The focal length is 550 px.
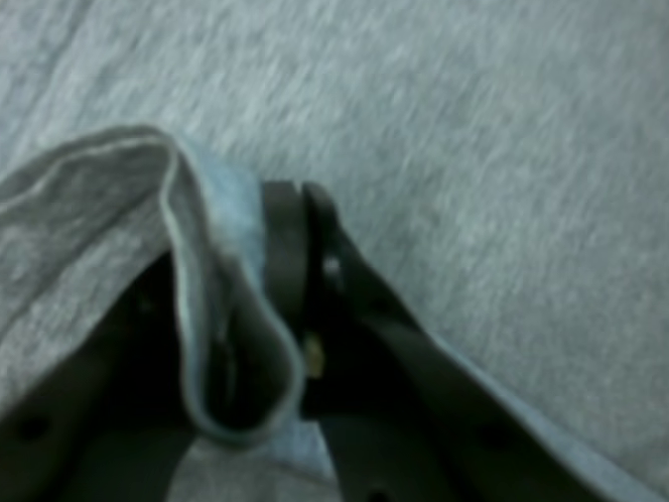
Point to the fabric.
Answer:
(185, 282)

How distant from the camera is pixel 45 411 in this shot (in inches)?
2.45

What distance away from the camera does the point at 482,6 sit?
0.218 m

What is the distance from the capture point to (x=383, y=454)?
79 millimetres

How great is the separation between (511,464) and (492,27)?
7.80 inches

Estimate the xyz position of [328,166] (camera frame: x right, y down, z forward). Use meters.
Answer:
(-0.002, -0.028, 0.185)

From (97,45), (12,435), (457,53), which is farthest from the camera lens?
(457,53)

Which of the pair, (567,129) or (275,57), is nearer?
(275,57)

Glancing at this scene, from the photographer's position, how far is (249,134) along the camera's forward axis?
17.0cm

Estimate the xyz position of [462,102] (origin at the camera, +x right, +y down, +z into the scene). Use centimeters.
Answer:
(4.8, -5.7, 21.5)

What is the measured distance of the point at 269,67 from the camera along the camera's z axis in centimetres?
17.4

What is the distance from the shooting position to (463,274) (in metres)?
0.215

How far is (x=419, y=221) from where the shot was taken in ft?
0.674

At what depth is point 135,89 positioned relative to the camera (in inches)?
6.02

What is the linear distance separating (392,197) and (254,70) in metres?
0.066

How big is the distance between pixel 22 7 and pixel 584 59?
0.724 ft
